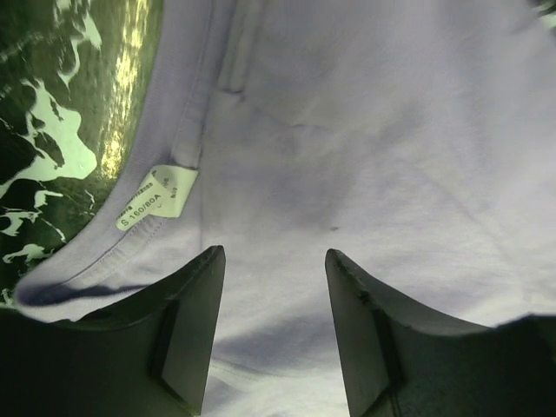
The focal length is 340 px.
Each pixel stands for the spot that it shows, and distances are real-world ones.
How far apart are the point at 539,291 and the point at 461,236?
9.2cm

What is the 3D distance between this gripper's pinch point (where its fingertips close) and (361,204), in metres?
0.051

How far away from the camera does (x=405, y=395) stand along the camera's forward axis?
6.3cm

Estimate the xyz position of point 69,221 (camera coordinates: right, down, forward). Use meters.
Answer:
(-0.095, 0.005, 0.153)

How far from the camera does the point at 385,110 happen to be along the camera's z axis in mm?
140

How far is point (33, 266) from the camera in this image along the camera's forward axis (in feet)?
0.539

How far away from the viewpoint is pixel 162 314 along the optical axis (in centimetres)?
7.6

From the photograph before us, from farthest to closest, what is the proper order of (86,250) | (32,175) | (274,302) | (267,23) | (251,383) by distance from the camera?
(251,383) → (274,302) → (86,250) → (32,175) → (267,23)

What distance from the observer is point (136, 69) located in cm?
12.0

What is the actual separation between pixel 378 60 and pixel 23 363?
0.135 metres

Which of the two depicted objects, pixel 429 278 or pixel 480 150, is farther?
pixel 429 278

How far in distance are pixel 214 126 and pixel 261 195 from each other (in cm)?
3.8

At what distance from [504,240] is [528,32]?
4.40 inches

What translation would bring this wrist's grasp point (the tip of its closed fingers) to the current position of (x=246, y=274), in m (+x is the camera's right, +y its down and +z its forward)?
(-0.016, 0.014, 0.034)

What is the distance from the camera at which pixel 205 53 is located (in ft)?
0.393

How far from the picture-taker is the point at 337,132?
14.3 centimetres

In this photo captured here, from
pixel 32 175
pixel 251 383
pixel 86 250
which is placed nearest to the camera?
pixel 32 175

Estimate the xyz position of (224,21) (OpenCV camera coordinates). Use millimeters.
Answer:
(-19, -65, 115)

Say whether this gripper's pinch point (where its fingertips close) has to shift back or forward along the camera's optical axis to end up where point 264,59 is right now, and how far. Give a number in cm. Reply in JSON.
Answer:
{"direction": "back", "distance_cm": 2.6}

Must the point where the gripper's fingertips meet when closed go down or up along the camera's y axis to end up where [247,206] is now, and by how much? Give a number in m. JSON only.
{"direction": "up", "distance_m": 0.022}

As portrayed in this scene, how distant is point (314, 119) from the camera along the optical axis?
13.9 centimetres

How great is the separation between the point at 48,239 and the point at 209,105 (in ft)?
0.331

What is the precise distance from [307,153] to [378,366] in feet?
0.309

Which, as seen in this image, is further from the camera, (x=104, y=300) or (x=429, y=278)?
(x=429, y=278)

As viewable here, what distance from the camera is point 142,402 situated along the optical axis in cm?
6.9

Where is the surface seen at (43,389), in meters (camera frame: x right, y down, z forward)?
(-0.030, 0.023, 0.043)

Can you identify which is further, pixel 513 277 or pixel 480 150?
pixel 513 277
